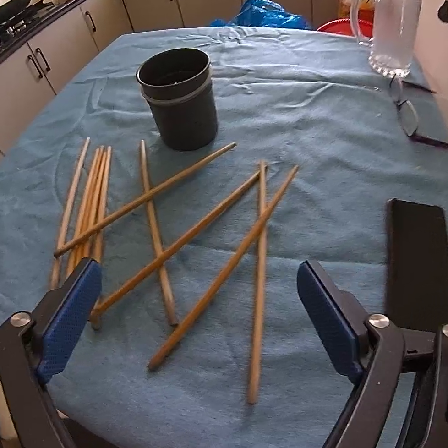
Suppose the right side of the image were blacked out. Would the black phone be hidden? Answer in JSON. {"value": "yes"}
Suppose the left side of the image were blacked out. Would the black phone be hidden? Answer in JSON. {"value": "no"}
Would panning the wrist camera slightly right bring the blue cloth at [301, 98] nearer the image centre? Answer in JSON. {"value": "yes"}
